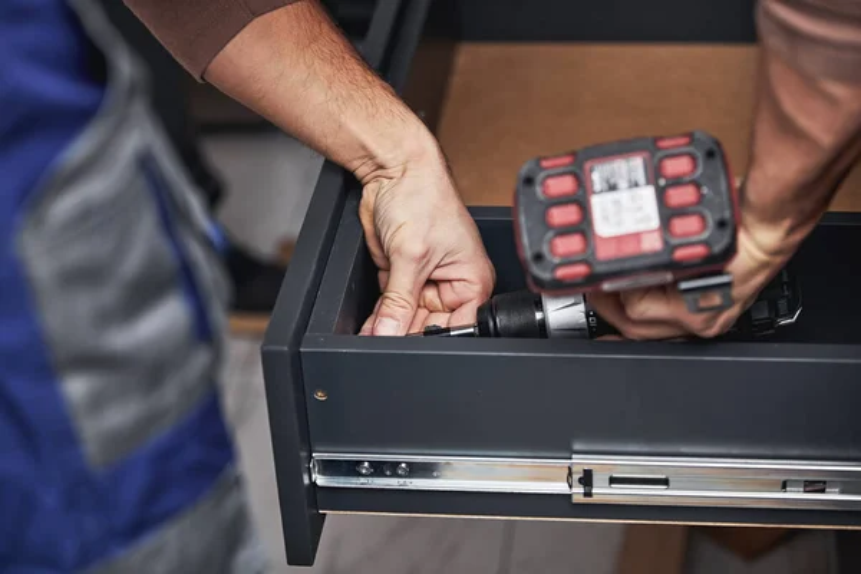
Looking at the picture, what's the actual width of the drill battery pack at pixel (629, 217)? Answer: Around 78 millimetres
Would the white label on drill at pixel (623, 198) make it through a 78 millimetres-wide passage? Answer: Yes
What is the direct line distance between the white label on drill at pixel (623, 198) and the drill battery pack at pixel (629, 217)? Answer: Around 12 millimetres
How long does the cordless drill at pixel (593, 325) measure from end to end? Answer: Around 231 millimetres
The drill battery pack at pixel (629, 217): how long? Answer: Around 120 millimetres
